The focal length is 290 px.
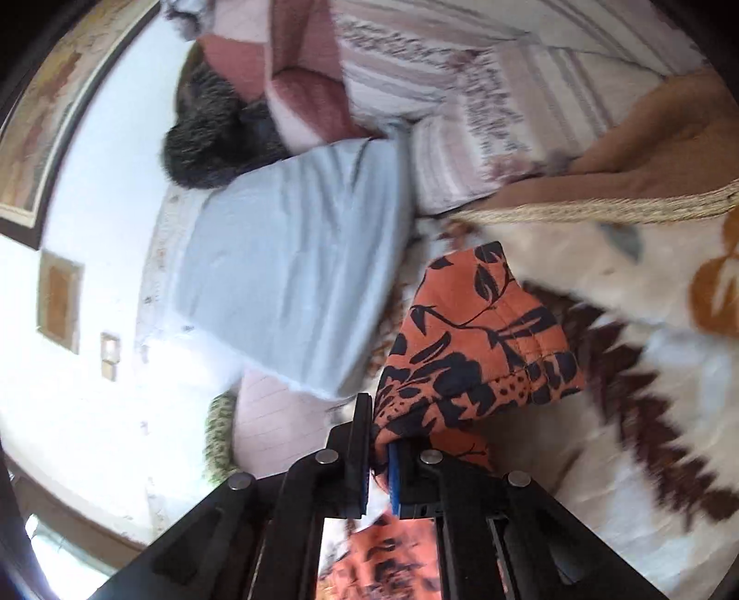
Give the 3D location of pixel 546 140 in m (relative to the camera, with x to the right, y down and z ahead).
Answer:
(0.126, -0.137, 0.148)

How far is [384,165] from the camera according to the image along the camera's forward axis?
31.2 cm

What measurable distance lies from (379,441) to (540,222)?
6.93 inches

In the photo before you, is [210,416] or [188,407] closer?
[210,416]

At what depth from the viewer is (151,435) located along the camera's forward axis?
0.740 m

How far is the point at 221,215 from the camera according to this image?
50.1 cm

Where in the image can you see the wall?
(115,285)

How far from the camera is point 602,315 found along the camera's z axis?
122mm

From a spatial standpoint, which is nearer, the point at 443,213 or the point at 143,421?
the point at 443,213

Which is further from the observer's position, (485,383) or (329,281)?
(329,281)

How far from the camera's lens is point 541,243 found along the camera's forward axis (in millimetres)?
164

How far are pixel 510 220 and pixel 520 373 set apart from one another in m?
0.161

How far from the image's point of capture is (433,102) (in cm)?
27.0

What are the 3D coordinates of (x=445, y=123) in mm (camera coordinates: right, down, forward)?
(74, -214, 237)

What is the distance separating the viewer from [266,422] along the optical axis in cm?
51.4

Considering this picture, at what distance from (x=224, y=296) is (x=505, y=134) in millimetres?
453

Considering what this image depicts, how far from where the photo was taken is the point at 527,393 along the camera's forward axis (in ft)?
0.277

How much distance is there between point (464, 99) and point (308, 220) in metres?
0.242
